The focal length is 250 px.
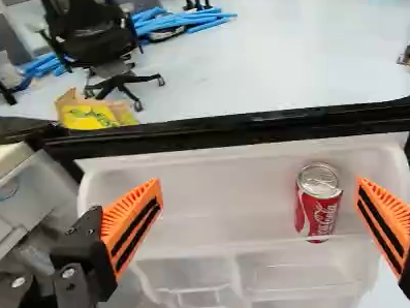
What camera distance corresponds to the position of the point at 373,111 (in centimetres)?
23.0

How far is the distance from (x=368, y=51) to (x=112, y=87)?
2.191 metres

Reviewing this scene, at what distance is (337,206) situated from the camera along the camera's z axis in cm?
26.8

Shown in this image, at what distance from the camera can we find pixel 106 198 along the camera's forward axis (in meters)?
0.350

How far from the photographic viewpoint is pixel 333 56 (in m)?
1.961

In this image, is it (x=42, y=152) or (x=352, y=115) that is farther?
(x=42, y=152)

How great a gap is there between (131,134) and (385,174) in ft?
0.972

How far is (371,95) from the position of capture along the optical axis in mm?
1454

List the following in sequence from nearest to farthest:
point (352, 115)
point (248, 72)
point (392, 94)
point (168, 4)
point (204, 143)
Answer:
point (352, 115) < point (204, 143) < point (392, 94) < point (248, 72) < point (168, 4)

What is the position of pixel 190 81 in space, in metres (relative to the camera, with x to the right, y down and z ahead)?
(-0.118, -0.618, 2.108)

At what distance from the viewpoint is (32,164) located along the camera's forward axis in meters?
0.357

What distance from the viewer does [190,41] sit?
2.848 meters

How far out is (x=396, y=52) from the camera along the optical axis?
1786mm

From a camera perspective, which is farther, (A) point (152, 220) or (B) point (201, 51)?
(B) point (201, 51)

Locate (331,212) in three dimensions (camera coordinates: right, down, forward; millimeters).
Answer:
(147, 69, 274)

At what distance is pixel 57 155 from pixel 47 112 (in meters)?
2.116

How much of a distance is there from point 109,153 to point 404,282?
0.301 metres

